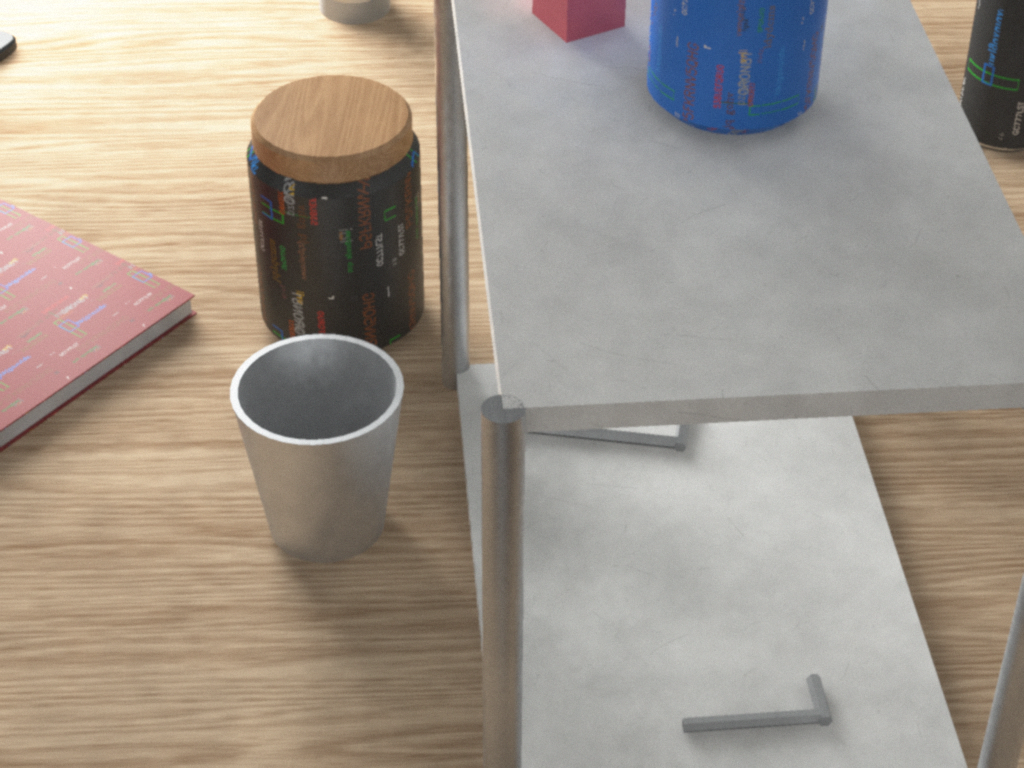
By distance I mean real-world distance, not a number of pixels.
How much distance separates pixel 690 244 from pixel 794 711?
8.67 inches

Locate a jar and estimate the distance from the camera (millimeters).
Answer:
(337,210), 931 millimeters

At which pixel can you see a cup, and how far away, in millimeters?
(322, 477), 840 millimeters

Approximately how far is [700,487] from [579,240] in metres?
0.254

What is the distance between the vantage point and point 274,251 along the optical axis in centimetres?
95.9

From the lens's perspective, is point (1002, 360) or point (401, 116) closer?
point (1002, 360)

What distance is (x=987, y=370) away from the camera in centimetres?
62.8

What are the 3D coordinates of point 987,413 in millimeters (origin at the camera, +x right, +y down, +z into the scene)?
(230, 14, 964)

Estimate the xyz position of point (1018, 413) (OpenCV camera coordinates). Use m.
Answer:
(0.245, 0.014, 0.964)

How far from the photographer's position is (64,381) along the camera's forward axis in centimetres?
96.0

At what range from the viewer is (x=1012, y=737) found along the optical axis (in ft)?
2.371

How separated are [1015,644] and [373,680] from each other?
0.888 feet

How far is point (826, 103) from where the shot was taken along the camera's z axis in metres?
0.750

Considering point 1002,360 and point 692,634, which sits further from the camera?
point 692,634

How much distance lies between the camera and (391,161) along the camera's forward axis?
3.064 feet

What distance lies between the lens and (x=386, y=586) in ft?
2.860

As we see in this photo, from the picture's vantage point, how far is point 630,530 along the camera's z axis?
2.904 feet

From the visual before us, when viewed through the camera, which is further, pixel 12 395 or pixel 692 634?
pixel 12 395

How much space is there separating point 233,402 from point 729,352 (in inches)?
11.09
